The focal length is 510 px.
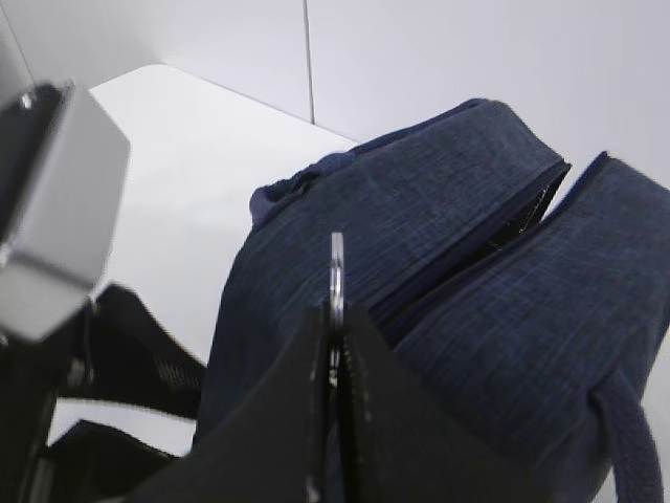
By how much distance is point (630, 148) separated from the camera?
0.401 metres

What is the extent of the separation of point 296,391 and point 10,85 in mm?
1233

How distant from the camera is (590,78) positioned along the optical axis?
391 mm

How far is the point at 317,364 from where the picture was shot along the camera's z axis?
3.54 inches

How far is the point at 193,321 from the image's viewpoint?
407 mm

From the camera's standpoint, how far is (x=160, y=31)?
720mm

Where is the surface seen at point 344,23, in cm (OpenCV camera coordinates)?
(0.7, -20.5, 50.7)

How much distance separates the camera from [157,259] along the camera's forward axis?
461mm

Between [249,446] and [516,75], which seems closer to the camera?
[249,446]

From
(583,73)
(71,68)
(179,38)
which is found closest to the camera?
(583,73)

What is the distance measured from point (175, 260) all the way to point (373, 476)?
426 mm

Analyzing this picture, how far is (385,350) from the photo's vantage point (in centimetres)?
9.4

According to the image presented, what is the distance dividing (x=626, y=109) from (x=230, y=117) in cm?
43.7

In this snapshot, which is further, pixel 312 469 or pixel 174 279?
pixel 174 279

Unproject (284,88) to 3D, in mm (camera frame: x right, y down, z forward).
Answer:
(-64, -173, 617)

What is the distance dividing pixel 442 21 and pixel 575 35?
0.110 m

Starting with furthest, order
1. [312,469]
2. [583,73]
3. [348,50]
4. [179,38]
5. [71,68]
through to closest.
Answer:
[71,68]
[179,38]
[348,50]
[583,73]
[312,469]

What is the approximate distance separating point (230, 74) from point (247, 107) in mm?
49

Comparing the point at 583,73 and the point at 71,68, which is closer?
the point at 583,73

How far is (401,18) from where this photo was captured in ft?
1.525

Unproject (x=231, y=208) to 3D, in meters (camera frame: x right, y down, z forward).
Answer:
(-0.105, -0.024, 0.511)

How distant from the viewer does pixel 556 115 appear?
1.390 feet

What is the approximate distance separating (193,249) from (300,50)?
0.834ft
